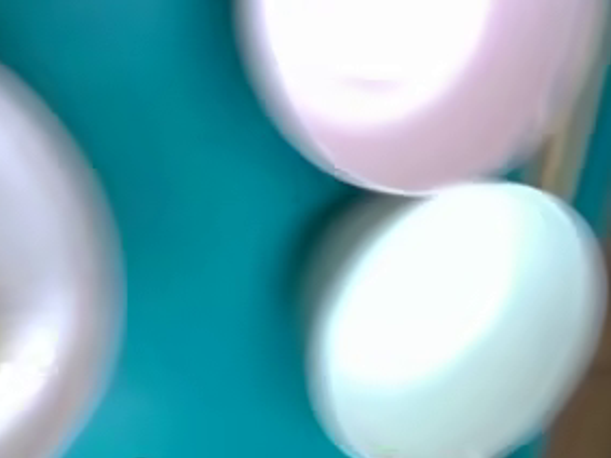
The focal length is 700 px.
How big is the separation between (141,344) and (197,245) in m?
0.044

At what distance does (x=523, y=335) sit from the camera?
30.4 centimetres

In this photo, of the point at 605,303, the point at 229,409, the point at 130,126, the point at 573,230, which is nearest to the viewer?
the point at 130,126

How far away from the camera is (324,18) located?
0.815 ft

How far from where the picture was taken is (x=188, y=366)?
10.73 inches

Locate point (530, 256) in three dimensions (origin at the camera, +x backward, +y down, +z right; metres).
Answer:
(-0.289, 0.011, 0.090)

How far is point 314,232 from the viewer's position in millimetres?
277

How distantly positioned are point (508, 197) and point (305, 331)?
0.095 metres

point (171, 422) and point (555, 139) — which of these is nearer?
point (171, 422)

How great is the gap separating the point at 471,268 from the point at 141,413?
0.497 ft

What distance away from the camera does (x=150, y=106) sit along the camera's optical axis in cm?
23.8

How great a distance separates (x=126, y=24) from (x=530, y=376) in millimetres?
212

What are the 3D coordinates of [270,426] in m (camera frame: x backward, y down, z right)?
(-0.297, 0.084, -0.015)

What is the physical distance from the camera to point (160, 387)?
271 mm

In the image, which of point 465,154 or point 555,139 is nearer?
point 465,154

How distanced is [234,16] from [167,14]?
0.023m

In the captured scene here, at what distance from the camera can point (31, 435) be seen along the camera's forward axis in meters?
0.240

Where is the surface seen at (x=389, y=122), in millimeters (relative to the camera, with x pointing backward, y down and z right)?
(-263, -39, 31)

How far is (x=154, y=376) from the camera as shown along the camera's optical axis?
0.268 meters

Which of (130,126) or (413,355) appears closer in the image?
(130,126)

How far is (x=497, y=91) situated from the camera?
0.257 m

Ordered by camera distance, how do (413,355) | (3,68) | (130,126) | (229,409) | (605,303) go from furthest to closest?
(605,303) → (413,355) → (229,409) → (130,126) → (3,68)
